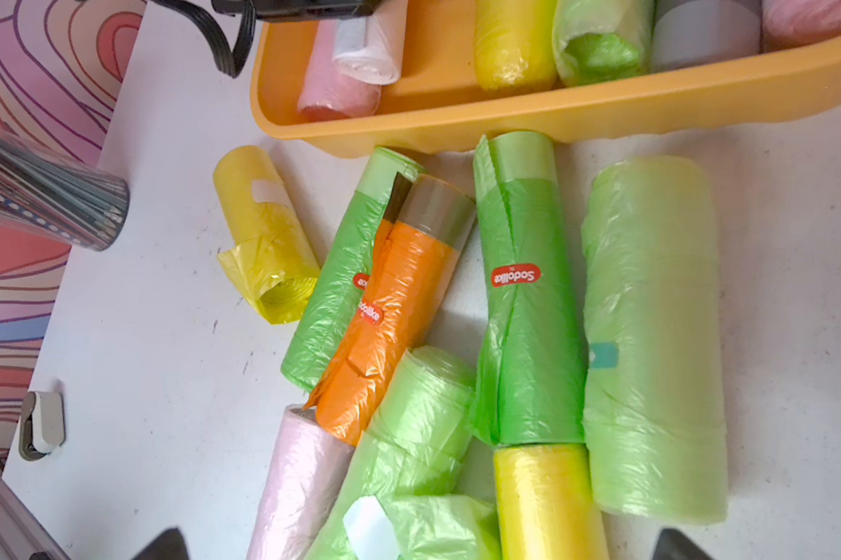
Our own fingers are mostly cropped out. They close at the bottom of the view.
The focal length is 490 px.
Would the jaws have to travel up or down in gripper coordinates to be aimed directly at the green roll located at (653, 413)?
down

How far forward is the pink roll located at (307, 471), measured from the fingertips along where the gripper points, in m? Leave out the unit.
0.142

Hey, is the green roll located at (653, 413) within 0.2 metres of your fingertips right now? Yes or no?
yes

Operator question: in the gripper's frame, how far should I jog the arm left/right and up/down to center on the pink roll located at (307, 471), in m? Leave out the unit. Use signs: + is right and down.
-0.064, 0.130

